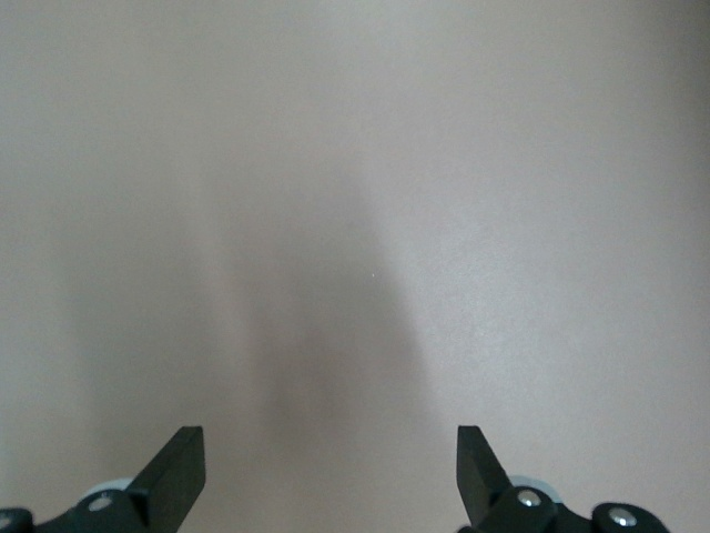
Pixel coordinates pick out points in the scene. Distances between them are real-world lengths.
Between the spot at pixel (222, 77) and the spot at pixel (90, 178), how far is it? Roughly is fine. 150 mm.
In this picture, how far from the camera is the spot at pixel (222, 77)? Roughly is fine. 376 mm.
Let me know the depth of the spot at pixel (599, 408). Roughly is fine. 325 mm.
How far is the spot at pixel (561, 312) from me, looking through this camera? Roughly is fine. 333 mm.
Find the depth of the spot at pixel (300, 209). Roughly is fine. 361 mm.
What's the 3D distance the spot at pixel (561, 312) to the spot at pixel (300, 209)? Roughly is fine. 225 mm.
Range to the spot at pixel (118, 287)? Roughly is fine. 375 mm.
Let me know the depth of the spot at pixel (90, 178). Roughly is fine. 384 mm.
